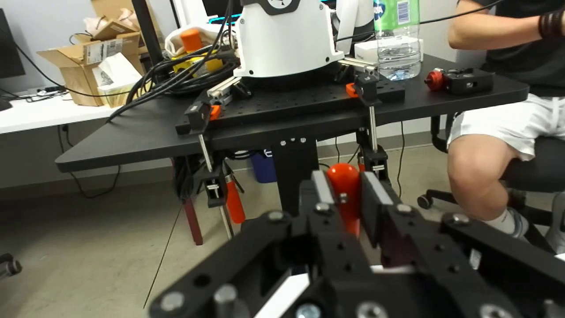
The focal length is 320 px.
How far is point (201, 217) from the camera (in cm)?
167.4
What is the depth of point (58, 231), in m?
1.808
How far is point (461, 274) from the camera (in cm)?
8.8
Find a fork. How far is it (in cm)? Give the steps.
Location: (345, 176)
Endpoints: (339, 163), (360, 221)
Size in the image = √((360 − 339)² + (221 − 163)²) = 62 px
Actual size ≈ 3.3 cm
Distance from the camera = focal length × actual size ÷ size in the image = 320 × 3.3 ÷ 62 = 17.0 cm
